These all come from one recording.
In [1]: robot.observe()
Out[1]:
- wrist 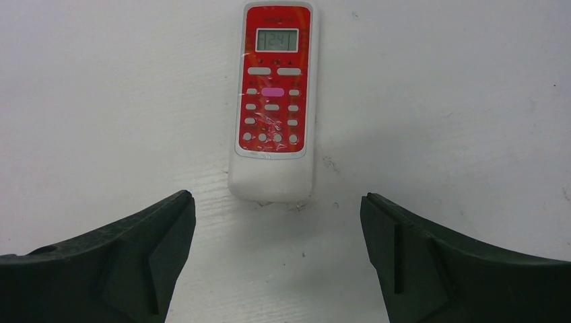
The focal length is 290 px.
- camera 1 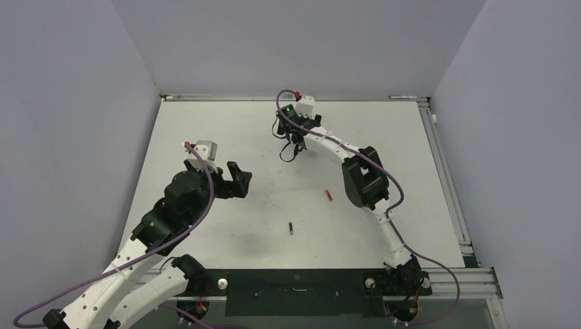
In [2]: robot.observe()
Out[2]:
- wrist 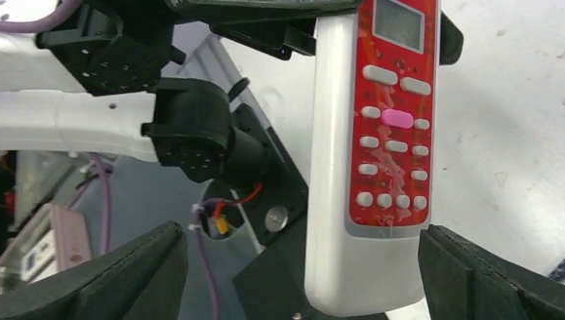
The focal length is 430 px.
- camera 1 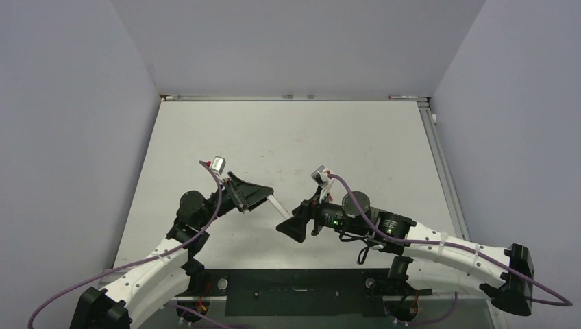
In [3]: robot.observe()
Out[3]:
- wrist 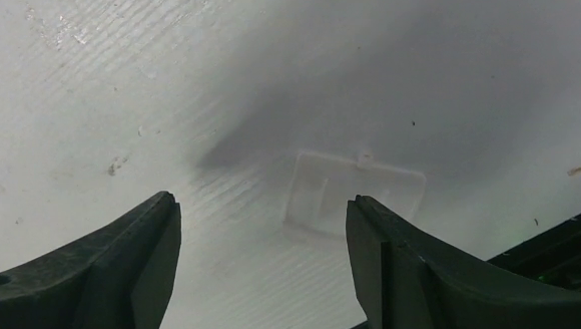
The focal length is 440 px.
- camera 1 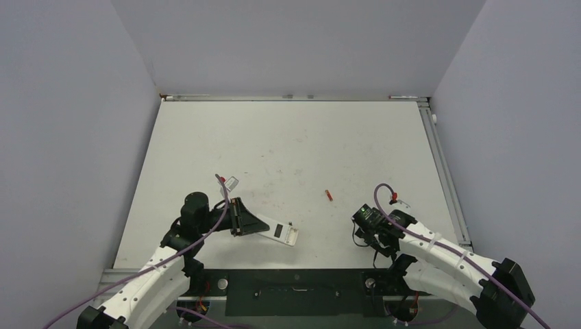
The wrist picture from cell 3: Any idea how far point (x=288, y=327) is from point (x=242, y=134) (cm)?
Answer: 9.3 centimetres
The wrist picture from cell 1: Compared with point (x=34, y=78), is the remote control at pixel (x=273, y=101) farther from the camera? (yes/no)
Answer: No
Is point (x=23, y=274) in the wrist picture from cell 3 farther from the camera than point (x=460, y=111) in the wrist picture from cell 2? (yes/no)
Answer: No
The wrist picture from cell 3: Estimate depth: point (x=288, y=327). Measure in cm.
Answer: 19.5 centimetres
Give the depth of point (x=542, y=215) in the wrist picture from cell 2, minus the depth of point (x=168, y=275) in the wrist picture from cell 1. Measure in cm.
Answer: 18.8 centimetres
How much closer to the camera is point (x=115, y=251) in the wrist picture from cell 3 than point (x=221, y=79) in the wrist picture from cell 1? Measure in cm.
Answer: 11.6 centimetres
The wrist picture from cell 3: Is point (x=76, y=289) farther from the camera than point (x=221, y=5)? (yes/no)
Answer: No
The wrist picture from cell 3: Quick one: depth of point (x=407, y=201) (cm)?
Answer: 16.7 centimetres
